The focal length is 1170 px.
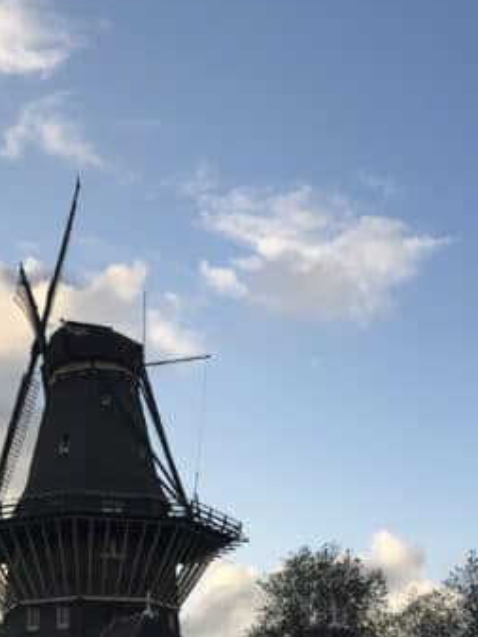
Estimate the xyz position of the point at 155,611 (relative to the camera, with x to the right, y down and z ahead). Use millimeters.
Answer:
(-4230, 14718, 59706)

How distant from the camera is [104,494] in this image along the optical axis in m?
59.5

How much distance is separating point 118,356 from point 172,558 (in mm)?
12175

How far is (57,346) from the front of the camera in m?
67.0

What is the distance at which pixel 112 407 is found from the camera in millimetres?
65247

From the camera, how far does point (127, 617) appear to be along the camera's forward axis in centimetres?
5592

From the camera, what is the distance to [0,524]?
59401 millimetres

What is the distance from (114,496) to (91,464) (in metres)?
3.73

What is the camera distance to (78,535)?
192 feet

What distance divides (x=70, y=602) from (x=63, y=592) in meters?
0.60

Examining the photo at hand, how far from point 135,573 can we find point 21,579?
592 centimetres

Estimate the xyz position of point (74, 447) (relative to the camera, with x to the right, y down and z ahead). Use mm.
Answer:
(-8849, 6943, 63005)

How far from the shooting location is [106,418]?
6457 centimetres

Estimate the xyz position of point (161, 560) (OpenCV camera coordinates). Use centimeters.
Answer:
(-400, 1234, 6046)

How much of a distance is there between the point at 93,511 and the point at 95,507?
396 mm

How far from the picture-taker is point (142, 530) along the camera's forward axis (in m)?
59.5

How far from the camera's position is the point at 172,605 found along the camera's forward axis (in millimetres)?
61684

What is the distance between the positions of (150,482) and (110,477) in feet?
7.99
